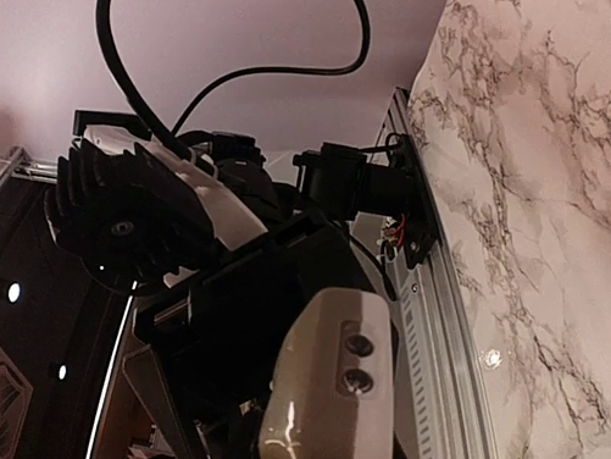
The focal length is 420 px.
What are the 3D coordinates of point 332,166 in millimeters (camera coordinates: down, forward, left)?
(-70, 466, -30)

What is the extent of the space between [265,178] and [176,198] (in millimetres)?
129

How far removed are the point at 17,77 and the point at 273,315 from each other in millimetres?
756

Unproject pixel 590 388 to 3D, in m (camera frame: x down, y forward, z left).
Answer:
(0.092, 0.191, -0.163)

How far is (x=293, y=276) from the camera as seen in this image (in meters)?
0.16

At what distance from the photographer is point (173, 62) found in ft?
2.01

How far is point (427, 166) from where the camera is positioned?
49.2 centimetres

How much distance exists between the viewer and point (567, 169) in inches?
9.57

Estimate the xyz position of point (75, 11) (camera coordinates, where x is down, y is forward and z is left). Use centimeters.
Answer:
(-34.2, 53.5, 36.6)

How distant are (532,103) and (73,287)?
400.6 cm

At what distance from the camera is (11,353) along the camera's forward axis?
8.662 ft

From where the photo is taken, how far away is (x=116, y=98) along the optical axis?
2.150ft

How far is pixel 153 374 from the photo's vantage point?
0.15 m

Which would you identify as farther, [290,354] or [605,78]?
[605,78]

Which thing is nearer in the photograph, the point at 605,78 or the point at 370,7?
the point at 605,78

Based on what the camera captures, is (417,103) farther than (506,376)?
Yes

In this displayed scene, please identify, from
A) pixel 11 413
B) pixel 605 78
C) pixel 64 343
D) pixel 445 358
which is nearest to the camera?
pixel 605 78

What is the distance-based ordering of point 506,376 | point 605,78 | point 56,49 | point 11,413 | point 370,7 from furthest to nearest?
point 11,413 → point 56,49 → point 370,7 → point 506,376 → point 605,78

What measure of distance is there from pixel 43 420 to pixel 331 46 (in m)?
3.73

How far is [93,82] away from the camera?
2.079 ft

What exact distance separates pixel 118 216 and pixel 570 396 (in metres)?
0.26

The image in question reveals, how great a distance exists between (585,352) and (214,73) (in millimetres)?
619

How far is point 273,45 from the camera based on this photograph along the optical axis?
59.5 centimetres
